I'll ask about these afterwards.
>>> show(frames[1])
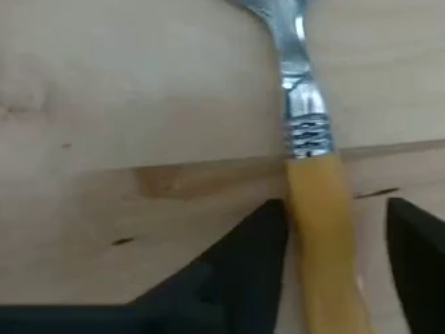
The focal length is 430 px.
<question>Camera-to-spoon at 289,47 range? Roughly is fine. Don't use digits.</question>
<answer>ten centimetres</answer>
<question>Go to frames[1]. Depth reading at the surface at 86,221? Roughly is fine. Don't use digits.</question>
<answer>eleven centimetres</answer>
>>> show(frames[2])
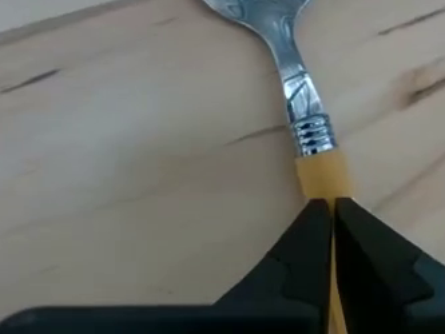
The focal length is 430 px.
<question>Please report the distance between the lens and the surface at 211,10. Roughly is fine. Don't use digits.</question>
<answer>twelve centimetres</answer>
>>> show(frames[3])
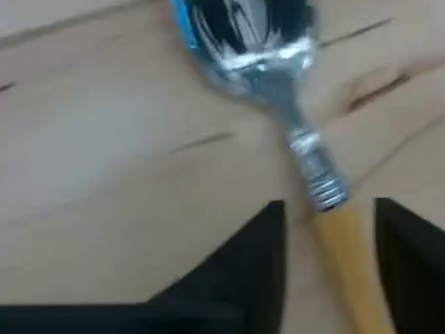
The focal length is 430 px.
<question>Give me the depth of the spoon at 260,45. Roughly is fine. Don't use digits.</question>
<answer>twelve centimetres</answer>
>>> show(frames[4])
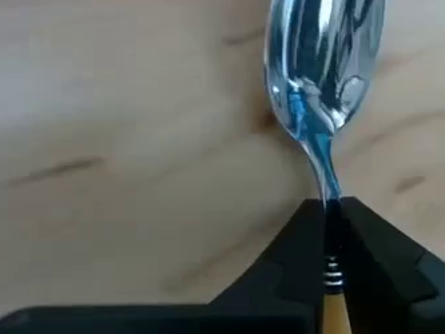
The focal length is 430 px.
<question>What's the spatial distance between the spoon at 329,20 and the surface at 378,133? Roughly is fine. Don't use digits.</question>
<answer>four centimetres</answer>
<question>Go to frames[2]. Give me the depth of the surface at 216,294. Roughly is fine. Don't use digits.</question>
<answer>twelve centimetres</answer>
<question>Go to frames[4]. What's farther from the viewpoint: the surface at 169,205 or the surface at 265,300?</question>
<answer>the surface at 169,205</answer>
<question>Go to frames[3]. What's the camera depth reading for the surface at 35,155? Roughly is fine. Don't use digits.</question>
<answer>twelve centimetres</answer>
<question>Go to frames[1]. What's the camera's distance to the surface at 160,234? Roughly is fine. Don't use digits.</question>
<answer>eleven centimetres</answer>
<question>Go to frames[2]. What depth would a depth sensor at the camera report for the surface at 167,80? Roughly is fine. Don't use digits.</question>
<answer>twelve centimetres</answer>
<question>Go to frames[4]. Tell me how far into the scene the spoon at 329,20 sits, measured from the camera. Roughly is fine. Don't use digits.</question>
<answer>nine centimetres</answer>
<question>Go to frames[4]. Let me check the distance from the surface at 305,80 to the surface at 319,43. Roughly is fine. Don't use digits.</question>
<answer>one centimetre</answer>
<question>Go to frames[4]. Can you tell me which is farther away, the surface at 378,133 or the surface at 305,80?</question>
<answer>the surface at 378,133</answer>
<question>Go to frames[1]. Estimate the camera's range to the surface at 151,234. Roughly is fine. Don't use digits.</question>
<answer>eleven centimetres</answer>
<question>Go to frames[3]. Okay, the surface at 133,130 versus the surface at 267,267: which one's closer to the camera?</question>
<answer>the surface at 267,267</answer>
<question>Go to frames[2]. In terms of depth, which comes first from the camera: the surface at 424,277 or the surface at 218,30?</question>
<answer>the surface at 424,277</answer>
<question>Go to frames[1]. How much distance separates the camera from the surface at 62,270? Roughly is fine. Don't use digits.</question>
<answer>eleven centimetres</answer>
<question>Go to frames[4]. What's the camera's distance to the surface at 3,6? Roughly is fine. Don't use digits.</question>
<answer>nine centimetres</answer>
